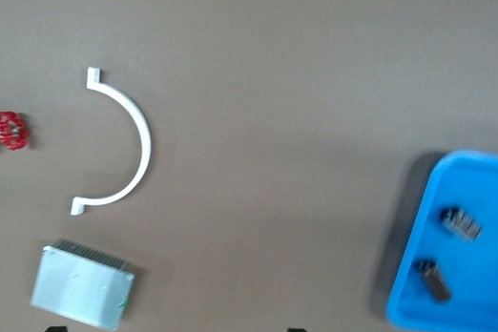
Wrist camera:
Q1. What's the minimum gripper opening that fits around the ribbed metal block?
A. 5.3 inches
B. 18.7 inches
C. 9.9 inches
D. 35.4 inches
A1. A

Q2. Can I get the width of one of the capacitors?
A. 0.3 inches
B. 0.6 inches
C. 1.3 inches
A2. C

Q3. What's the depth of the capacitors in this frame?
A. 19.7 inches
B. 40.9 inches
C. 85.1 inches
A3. A

